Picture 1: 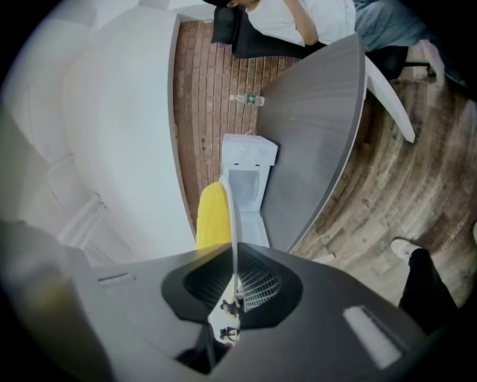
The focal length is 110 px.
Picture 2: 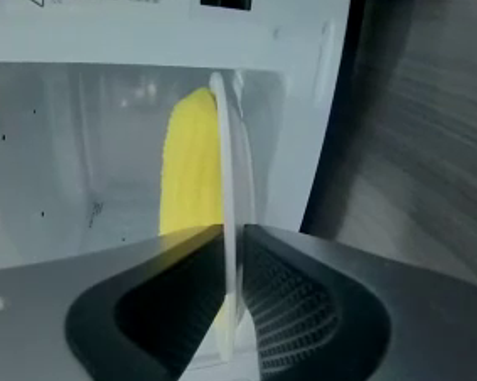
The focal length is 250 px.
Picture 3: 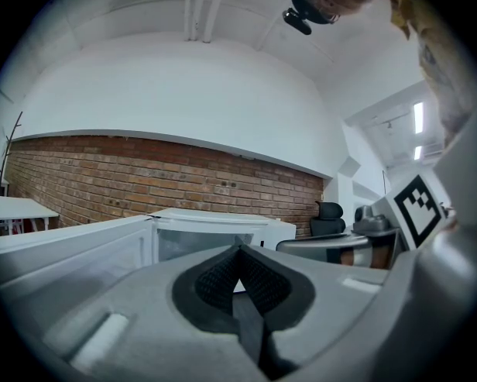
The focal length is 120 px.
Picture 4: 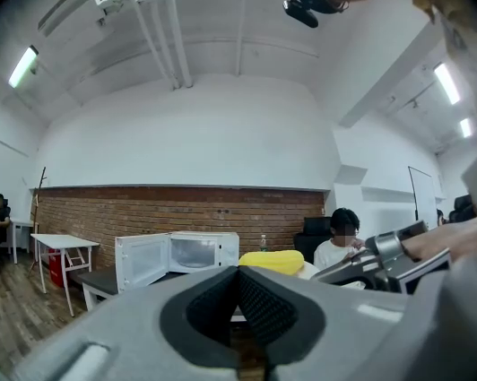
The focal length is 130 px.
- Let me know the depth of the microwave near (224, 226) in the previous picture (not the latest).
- The picture puts the microwave near (224, 226) in the previous picture (not the latest) at a depth of 0.320 metres.
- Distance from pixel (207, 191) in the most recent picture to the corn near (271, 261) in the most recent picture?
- The Euclidean distance from the corn near (271, 261) in the most recent picture to pixel (207, 191) in the most recent picture measures 1.157 metres.
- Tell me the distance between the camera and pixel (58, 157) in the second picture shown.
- The z-distance from the camera to pixel (58, 157) in the second picture shown is 0.287 metres.
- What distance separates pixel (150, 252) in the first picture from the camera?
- Pixel (150, 252) in the first picture has a depth from the camera of 1.744 metres.
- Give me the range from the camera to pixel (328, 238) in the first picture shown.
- The distance between the lens and pixel (328, 238) in the first picture shown is 0.890 metres.
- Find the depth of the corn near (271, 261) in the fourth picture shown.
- The corn near (271, 261) in the fourth picture shown lies at roughly 0.219 metres from the camera.
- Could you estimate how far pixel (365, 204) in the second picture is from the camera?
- The distance from the camera to pixel (365, 204) in the second picture is 0.132 metres.
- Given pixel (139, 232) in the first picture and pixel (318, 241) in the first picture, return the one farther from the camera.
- For pixel (139, 232) in the first picture versus pixel (318, 241) in the first picture, the deeper object is pixel (139, 232) in the first picture.
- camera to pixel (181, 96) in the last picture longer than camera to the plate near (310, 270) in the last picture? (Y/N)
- Y
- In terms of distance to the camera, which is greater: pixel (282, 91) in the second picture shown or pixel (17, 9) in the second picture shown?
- Between pixel (282, 91) in the second picture shown and pixel (17, 9) in the second picture shown, the more distant from the lens is pixel (282, 91) in the second picture shown.
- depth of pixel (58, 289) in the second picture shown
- Along the camera's viewing axis, pixel (58, 289) in the second picture shown is 0.059 metres out.
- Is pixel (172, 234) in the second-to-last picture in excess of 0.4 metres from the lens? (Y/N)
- Y
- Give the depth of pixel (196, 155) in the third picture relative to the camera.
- Pixel (196, 155) in the third picture lies at roughly 0.774 metres from the camera.
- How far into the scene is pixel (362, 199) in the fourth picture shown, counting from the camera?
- The depth at pixel (362, 199) in the fourth picture shown is 1.193 metres.
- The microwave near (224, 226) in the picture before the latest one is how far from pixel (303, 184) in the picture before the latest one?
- From pixel (303, 184) in the picture before the latest one to the microwave near (224, 226) in the picture before the latest one it is 1.020 metres.
